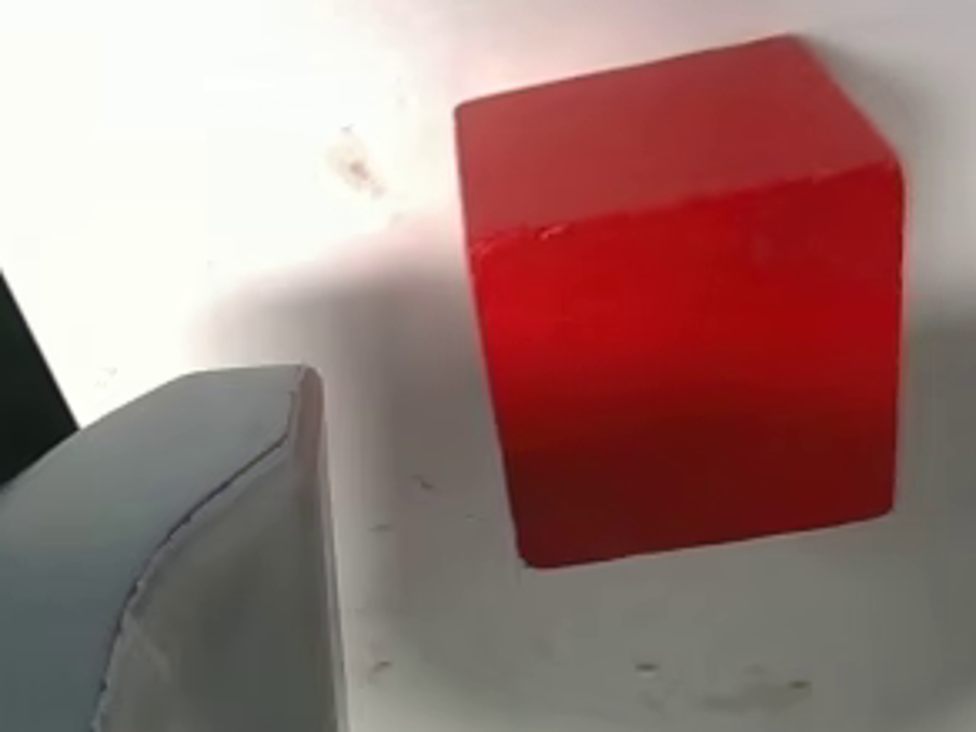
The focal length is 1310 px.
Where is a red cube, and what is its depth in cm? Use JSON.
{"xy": [686, 299], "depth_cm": 12.3}
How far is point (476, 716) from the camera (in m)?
0.211
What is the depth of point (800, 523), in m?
0.137
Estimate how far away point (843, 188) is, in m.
0.116
